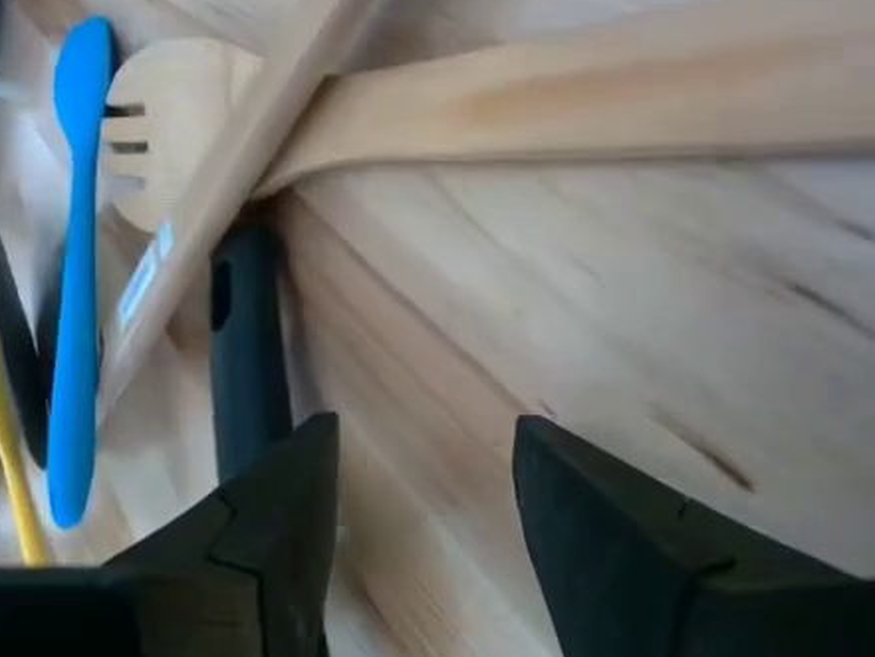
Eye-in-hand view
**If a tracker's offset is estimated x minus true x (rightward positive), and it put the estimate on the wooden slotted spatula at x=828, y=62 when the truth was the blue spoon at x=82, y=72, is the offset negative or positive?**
Positive.

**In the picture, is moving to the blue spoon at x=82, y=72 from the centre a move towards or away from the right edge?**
Away from.

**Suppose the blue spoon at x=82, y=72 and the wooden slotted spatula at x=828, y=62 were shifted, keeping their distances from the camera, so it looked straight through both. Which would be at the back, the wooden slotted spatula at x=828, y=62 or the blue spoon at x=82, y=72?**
The blue spoon.

